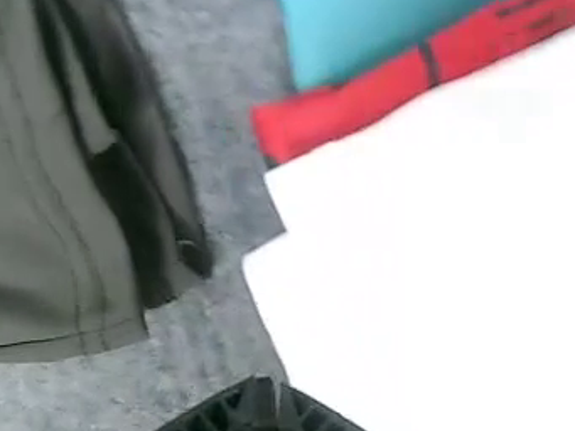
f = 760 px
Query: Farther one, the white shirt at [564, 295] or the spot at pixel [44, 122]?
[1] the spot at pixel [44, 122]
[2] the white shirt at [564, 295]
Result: 1
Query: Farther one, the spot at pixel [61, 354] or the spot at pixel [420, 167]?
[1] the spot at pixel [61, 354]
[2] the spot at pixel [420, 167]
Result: 1
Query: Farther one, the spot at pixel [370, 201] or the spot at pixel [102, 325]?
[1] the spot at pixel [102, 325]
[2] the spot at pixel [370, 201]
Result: 1
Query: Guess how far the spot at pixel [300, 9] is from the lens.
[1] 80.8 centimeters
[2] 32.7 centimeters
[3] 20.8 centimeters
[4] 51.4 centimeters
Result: 3
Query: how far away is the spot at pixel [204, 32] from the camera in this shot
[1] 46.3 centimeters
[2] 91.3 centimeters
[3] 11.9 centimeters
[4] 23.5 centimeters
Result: 4
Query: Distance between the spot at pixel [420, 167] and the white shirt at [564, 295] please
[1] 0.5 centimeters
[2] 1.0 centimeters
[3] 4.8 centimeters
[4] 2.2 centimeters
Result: 3
